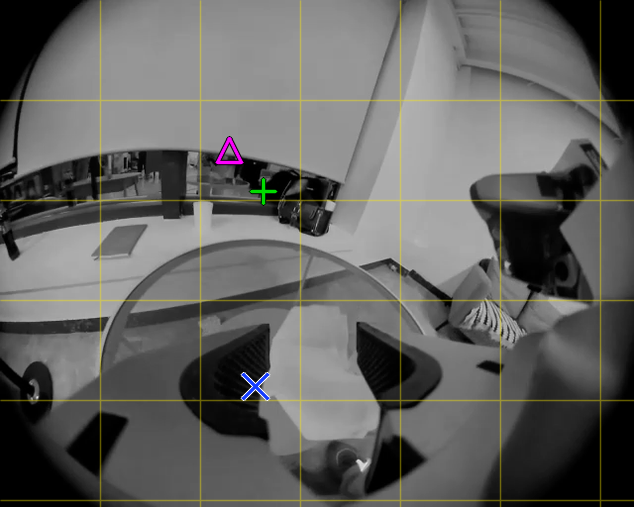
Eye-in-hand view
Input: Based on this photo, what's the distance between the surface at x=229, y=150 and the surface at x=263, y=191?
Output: 19.3 inches
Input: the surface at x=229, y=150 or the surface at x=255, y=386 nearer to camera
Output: the surface at x=255, y=386
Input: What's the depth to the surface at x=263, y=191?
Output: 37.4 inches
